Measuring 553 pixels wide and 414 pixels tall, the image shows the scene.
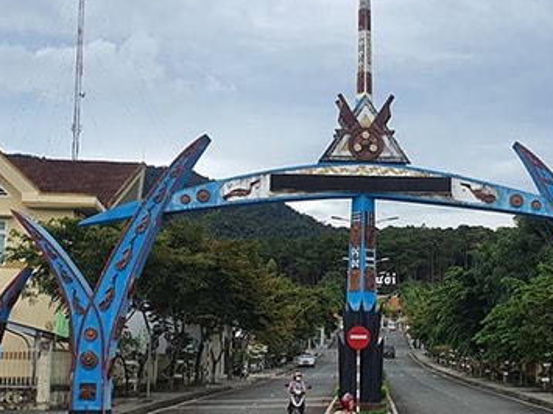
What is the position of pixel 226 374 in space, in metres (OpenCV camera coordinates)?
(-3.51, 11.89, 66.40)

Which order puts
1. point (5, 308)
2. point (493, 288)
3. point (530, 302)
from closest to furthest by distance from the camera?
point (5, 308)
point (530, 302)
point (493, 288)

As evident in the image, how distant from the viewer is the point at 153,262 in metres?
35.9

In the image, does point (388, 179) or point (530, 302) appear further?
point (530, 302)

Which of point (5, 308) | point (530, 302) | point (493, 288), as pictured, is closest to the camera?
point (5, 308)

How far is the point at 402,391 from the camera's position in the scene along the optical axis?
4428 centimetres

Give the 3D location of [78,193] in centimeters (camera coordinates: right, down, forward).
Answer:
(-817, -52, 4011)

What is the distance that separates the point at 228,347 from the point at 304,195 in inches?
1523

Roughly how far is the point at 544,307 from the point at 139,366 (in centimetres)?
1857

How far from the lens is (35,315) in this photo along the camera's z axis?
131 feet

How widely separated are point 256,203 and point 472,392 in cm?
2173

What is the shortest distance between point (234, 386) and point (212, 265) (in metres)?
17.2

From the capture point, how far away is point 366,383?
2720cm

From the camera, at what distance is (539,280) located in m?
37.8

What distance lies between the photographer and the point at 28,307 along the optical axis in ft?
130

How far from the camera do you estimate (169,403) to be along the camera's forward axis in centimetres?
3484

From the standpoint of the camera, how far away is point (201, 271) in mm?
36962

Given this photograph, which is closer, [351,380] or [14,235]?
[351,380]

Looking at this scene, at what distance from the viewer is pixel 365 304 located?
27.2 metres

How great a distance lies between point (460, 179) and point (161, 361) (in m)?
27.9

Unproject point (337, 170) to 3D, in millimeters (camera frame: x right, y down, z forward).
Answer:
(1782, -1068, 27293)

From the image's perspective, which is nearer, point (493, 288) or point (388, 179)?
point (388, 179)

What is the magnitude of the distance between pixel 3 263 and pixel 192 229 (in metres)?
7.70
